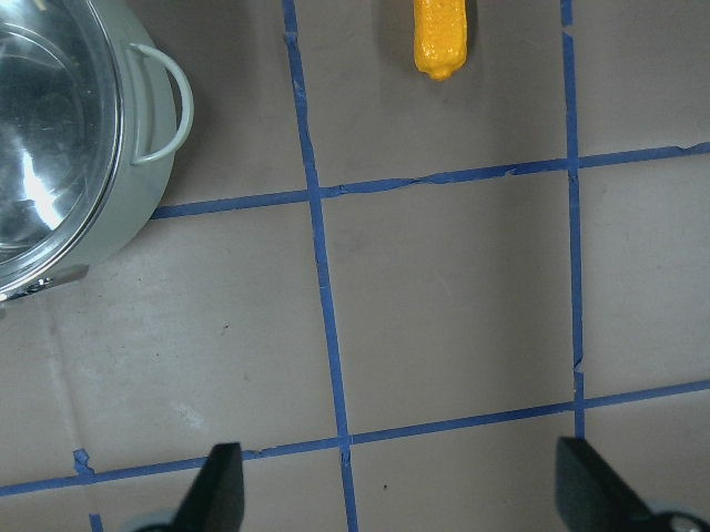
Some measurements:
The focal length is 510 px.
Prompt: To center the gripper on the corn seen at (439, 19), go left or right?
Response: right

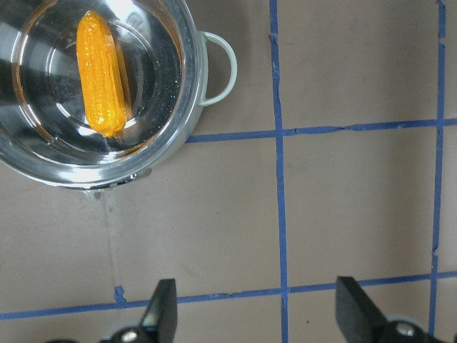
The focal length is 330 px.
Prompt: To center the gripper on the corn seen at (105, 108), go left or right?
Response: left

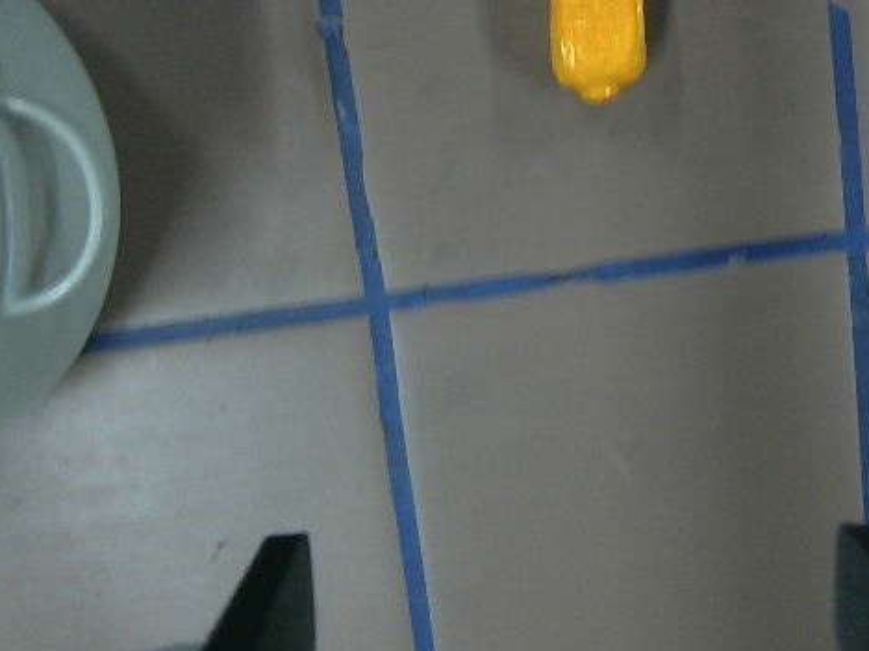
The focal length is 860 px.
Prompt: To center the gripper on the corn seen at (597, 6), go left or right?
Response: right

